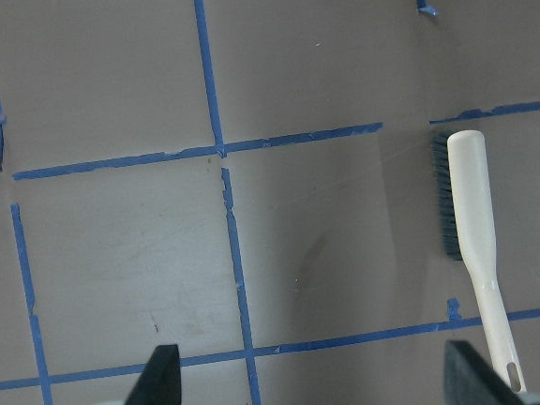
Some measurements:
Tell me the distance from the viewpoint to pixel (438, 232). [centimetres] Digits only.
49.7
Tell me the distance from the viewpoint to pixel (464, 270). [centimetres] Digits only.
50.0
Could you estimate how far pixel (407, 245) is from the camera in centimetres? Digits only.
49.8
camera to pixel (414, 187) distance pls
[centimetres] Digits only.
49.3
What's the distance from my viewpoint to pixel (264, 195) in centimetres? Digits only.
49.3
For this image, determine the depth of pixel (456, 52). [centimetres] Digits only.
48.1
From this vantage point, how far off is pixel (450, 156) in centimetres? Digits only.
44.6
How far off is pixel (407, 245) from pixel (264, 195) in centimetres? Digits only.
17.3
